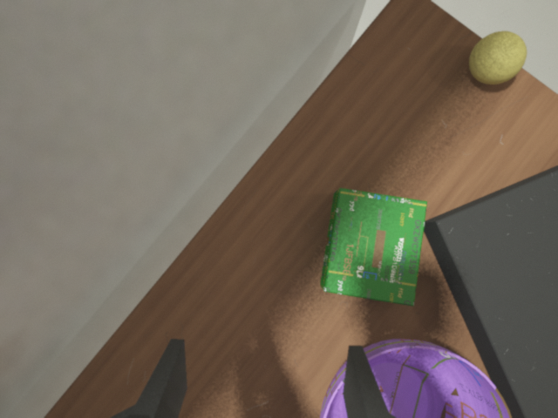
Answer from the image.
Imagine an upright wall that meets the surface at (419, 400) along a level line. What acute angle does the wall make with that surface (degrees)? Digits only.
90
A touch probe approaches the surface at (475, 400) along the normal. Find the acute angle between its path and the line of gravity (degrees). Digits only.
67
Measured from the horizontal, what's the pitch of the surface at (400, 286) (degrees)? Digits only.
0
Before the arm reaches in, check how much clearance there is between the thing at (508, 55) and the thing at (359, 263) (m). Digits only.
0.097
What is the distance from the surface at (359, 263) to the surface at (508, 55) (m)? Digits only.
0.165
